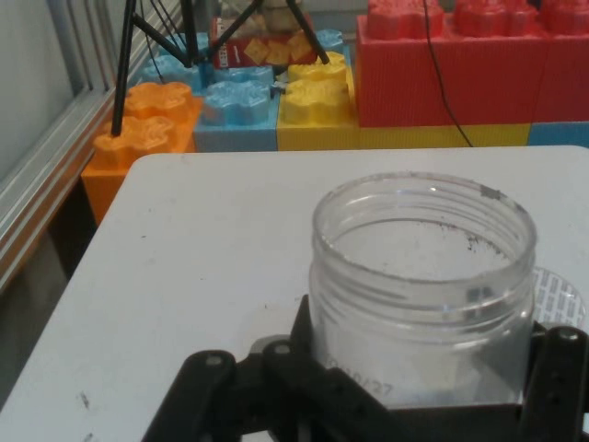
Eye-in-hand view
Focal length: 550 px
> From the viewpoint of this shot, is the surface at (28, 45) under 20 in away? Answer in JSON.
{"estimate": false}
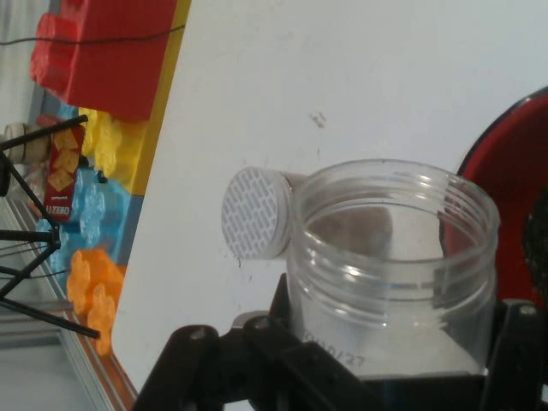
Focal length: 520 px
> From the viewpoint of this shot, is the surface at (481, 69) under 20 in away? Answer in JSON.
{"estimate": true}
